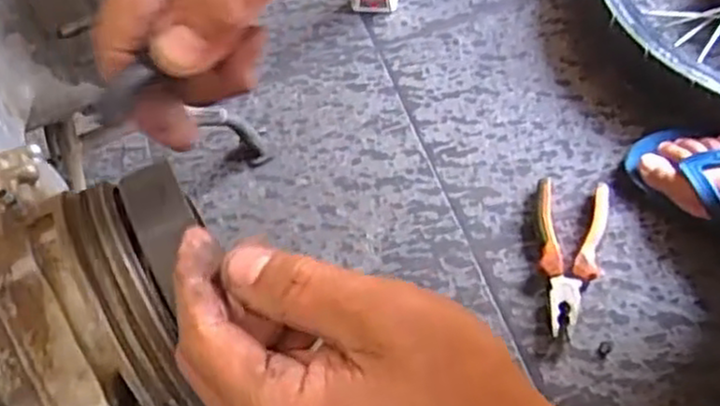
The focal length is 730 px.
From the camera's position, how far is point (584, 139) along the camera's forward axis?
79.7 centimetres

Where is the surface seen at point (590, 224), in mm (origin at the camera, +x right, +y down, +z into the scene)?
(235, 22, 743)

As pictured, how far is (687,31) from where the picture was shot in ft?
2.70

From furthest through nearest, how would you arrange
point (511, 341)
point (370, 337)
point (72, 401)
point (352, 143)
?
point (352, 143) > point (511, 341) > point (72, 401) > point (370, 337)

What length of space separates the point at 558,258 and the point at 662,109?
22.8 centimetres

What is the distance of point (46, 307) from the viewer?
12.26 inches

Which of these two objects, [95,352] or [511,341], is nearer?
[95,352]

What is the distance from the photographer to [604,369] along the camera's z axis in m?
0.67

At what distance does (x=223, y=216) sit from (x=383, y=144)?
19.5 centimetres

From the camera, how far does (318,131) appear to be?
84.4 cm

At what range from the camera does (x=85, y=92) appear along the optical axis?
574mm

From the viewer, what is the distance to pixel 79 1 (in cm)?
53.1

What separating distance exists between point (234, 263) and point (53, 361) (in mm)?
114

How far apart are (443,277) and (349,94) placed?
0.26 metres

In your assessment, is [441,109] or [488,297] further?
[441,109]

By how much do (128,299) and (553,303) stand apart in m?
0.48

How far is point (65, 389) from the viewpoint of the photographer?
0.31 m

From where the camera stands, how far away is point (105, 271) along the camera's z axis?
0.999 feet

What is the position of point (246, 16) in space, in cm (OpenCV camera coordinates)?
(-3.9, -6.4, 25.0)

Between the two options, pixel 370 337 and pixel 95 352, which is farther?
pixel 95 352

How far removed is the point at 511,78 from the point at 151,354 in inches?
25.31

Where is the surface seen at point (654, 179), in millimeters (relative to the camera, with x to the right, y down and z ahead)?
(297, -24, 737)

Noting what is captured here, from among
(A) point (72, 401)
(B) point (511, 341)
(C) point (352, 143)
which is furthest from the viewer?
(C) point (352, 143)
